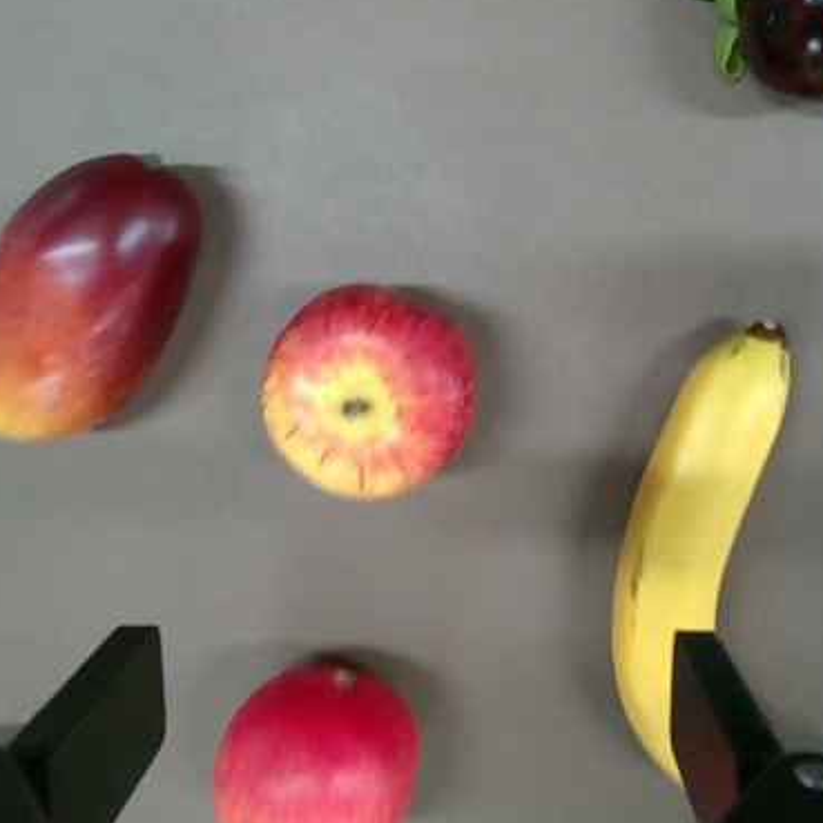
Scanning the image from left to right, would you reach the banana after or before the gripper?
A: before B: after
B

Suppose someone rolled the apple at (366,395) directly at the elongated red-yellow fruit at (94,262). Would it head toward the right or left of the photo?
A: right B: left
B

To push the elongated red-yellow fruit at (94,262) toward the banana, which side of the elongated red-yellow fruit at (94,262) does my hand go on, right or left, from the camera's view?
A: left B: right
A

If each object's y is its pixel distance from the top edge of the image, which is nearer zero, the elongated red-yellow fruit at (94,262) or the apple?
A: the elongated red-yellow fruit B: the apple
A

